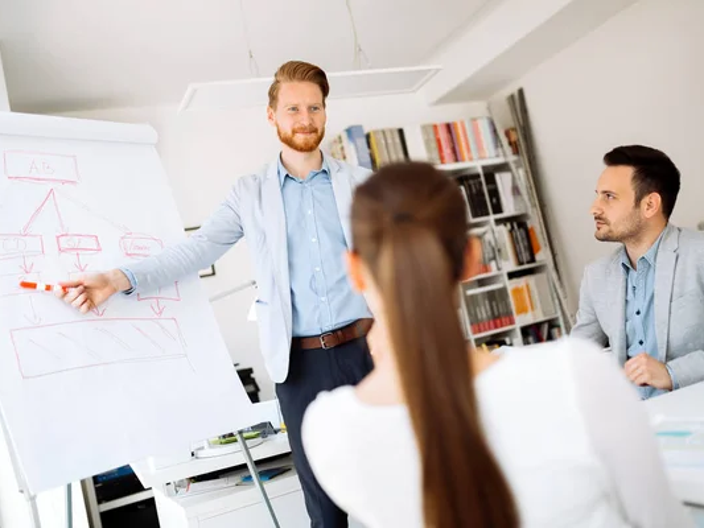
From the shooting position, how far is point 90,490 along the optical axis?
3.97 metres

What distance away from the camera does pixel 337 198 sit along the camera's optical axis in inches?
83.7

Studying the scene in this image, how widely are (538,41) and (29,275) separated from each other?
12.1 ft

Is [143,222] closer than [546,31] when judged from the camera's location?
Yes

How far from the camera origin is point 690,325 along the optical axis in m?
1.76

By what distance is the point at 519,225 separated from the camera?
209 inches

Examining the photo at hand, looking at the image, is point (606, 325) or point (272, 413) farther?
point (272, 413)

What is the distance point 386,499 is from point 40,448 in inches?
44.9

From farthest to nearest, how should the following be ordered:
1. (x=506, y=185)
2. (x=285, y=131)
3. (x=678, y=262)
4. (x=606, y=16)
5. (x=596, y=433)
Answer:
(x=506, y=185) > (x=606, y=16) > (x=285, y=131) > (x=678, y=262) > (x=596, y=433)

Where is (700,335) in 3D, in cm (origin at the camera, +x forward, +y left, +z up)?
(175, -89, -18)

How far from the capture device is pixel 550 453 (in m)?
0.73

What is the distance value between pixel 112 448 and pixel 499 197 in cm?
400

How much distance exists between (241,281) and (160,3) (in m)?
1.94

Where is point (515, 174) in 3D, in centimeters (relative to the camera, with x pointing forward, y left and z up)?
(531, -126, 68)

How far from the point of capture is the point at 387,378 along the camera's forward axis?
79 centimetres

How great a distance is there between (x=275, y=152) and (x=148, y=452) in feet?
11.5

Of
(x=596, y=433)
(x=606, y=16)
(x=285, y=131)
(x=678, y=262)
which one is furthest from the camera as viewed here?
(x=606, y=16)

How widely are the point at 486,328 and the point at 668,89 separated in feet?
6.43

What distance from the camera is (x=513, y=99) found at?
5314 millimetres

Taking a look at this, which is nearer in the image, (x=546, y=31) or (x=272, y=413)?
(x=272, y=413)

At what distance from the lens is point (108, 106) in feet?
15.4

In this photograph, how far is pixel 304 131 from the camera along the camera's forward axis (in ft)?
6.92

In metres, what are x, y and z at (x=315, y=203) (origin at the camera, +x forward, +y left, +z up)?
(2.14, 0.11, 0.19)
